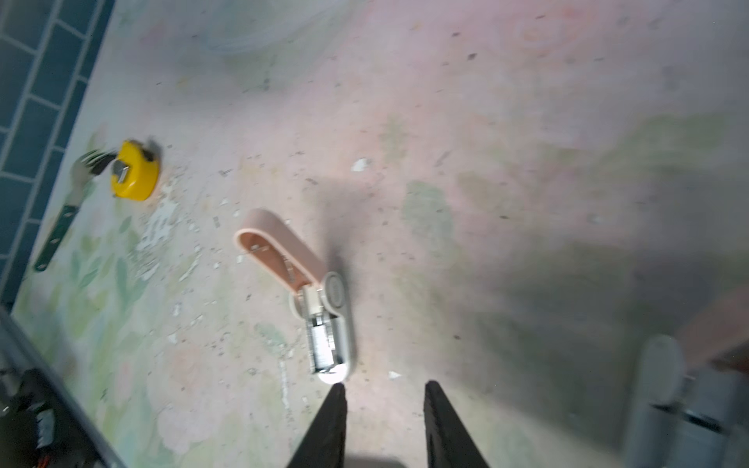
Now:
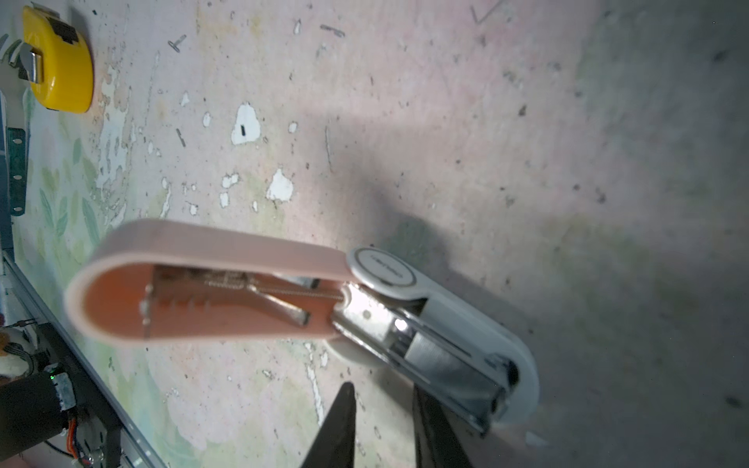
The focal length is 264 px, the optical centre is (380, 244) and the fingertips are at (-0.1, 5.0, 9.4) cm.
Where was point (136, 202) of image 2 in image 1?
[169, 260]
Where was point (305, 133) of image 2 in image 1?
[293, 225]
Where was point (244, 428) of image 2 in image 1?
[226, 420]
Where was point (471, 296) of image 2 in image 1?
[366, 304]
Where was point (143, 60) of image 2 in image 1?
[199, 177]
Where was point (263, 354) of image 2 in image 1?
[250, 357]
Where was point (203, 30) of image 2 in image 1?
[243, 169]
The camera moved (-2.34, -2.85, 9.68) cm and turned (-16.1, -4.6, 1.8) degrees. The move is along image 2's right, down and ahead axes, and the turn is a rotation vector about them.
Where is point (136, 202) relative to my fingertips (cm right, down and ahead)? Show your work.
In image 1: (169, 260)
Lens distortion: small
With the camera's turn undone = (169, 260) rotated by (16.1, 4.6, -1.8) degrees = (198, 192)
Parallax in x = 198 − 136 = 62 px
Pixels from centre = 198 − 380 = -182 px
Depth = (focal length × move right − pixels from centre × move ahead) ÷ parallax = (264 × (-2.34) − (-182) × 9.68) ÷ 62 = (-617.76 − (-1761.76)) ÷ 62 = 1144 ÷ 62 = 18.5 cm
Right of the camera ≈ -17.2 cm
Down from the camera ≈ -2.8 cm
Offset = (right, down, depth) − fingertips = (-17.2, -2.8, 18.5) − (-0.1, 5.0, 9.4) = (-17.1, -7.8, 9.1) cm
Is that point where the fingertips would close? no
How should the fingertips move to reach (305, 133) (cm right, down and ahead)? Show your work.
In image 1: (293, 225)
Lens distortion: small, but non-square pixels can throw off triangulation
Estimated depth ≈ 11.0 cm
Right of the camera ≈ -3.2 cm
Down from the camera ≈ -4.3 cm
Offset = (right, down, depth) − fingertips = (-3.2, -4.3, 11.0) − (-0.1, 5.0, 9.4) = (-3.1, -9.3, 1.6) cm
Is that point where the fingertips would close? no
